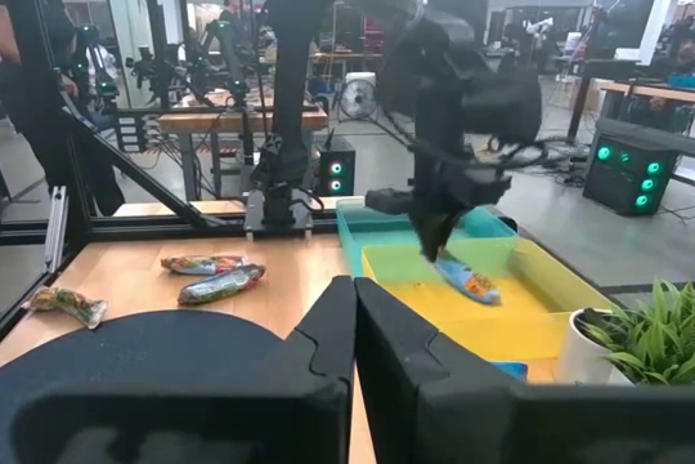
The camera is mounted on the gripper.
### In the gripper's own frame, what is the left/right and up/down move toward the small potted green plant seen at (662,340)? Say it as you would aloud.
Twenty-six centimetres to the right; fourteen centimetres down.

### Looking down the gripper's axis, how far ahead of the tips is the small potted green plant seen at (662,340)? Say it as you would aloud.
Seventeen centimetres.

